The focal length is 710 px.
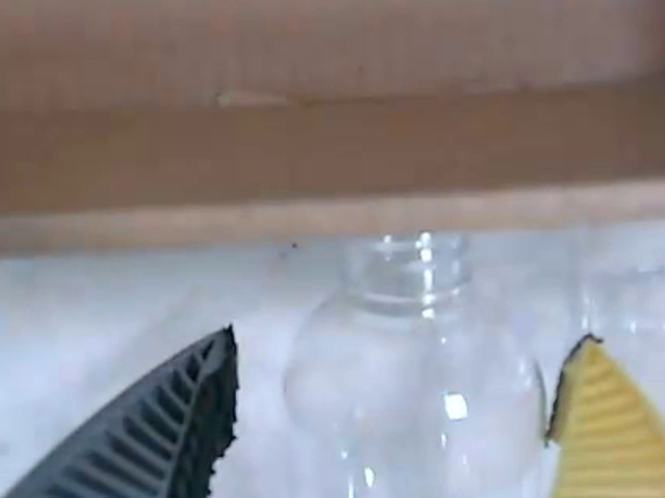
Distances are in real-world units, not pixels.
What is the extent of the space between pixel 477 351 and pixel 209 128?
0.228 feet

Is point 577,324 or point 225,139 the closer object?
point 225,139

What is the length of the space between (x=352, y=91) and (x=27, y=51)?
0.176ft

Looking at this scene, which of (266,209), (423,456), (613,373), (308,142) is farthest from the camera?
(423,456)

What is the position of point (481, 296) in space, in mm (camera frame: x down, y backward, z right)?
(9, -136, 28)

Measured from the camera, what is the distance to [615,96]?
110 mm

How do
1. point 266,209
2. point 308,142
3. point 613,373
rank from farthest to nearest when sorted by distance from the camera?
1. point 613,373
2. point 308,142
3. point 266,209

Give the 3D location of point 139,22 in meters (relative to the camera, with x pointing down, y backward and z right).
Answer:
(-0.037, -0.114, -0.032)

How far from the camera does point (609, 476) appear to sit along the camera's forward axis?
0.321 feet

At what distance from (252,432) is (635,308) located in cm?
7.8

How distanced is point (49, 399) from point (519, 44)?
0.354 feet

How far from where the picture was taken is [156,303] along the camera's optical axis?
0.432ft

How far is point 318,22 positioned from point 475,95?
0.028m

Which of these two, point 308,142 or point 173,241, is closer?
point 173,241

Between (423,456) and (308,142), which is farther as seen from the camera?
(423,456)

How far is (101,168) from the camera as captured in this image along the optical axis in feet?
0.271

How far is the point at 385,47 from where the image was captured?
117 mm

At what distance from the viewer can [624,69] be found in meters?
0.121

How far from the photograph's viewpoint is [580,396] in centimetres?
11.2

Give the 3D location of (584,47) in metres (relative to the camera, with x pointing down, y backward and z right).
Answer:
(-0.033, -0.119, 0.041)

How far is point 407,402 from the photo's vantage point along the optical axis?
0.141 meters

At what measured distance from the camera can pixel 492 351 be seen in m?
0.139

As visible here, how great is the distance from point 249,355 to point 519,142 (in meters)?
0.071
